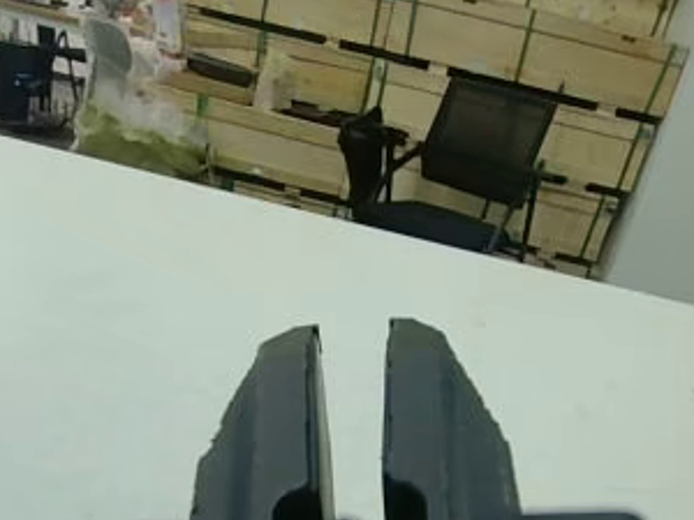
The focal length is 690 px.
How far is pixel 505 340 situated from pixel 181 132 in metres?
2.115

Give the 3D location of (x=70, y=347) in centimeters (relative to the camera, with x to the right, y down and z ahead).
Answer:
(-13.0, 4.1, 32.3)

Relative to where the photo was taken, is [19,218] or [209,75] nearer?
[19,218]

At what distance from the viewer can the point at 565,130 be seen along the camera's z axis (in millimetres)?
2477

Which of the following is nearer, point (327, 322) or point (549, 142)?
point (327, 322)

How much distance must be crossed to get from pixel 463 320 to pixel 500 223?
1.955 metres

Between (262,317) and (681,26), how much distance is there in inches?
91.00

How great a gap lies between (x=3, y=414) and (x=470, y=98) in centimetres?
220.6

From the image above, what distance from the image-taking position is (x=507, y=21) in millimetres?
2485

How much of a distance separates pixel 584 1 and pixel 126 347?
2.442 m

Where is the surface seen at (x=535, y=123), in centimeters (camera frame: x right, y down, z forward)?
(60.0, -42.6, 226.4)

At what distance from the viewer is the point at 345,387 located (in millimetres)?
341

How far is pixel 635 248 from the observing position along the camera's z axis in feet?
7.402

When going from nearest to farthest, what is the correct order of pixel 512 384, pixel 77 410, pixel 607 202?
1. pixel 77 410
2. pixel 512 384
3. pixel 607 202

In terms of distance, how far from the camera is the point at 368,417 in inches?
12.48

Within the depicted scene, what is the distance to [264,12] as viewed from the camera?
106.54 inches

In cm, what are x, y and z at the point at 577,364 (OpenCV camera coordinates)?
(15.2, 6.8, 44.4)

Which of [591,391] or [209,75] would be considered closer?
[591,391]

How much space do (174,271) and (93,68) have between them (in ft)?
7.330

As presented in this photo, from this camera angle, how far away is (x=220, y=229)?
0.576 metres

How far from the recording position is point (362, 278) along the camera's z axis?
0.529 metres

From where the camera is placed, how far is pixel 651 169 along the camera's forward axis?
2225mm

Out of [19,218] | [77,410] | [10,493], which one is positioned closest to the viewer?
[10,493]
